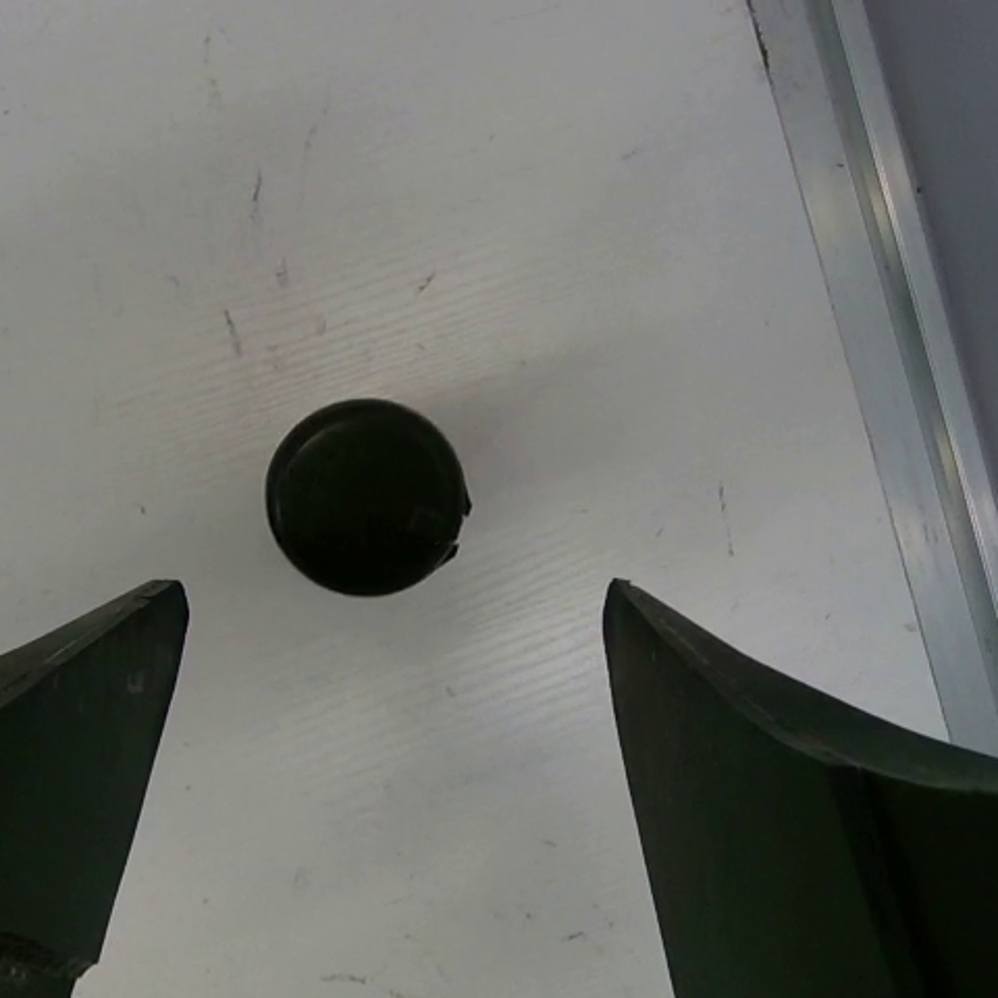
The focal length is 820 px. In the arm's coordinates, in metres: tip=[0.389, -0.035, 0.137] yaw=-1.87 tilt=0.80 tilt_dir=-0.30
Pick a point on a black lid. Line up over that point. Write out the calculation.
Black lid: pixel (369, 504)
Spot straight below the gripper: (395, 586)
Gap right in the image ≈ -0.005 m
Gap up in the image ≈ 0.016 m
Image right, in the arm's axes = (cos(yaw), sin(yaw)) = (cos(-1.87), sin(-1.87)) = (-0.295, -0.956)
Image up, in the arm's axes = (-sin(yaw), cos(yaw)) = (0.956, -0.295)
Move = gap right × image right + gap up × image up = -0.005 × (-0.295, -0.956) + 0.016 × (0.956, -0.295) = (0.017, 0.000) m
Goal = tip + move = (0.389, -0.035) + (0.017, 0.000) = (0.406, -0.035) m
Distance to move = √(0.017² + 0.000²) = 0.017 m
Lined up before the move (within 0.02 m)? 0.017 < 0.02, so yes
